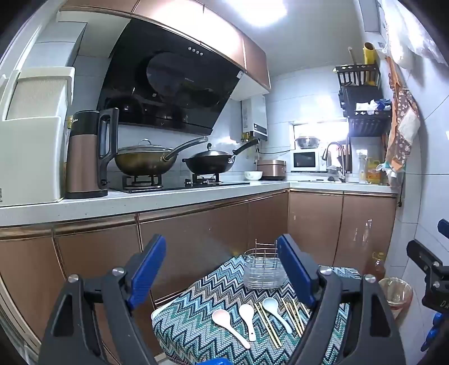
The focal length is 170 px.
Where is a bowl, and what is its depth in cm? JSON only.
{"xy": [250, 175], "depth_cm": 162.3}
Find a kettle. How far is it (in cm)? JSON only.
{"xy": [89, 157], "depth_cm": 37.5}
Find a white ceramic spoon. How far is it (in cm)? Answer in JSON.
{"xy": [245, 309], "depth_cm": 41.3}
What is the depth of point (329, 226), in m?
1.107
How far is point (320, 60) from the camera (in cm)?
131.8
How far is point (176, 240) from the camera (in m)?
0.551
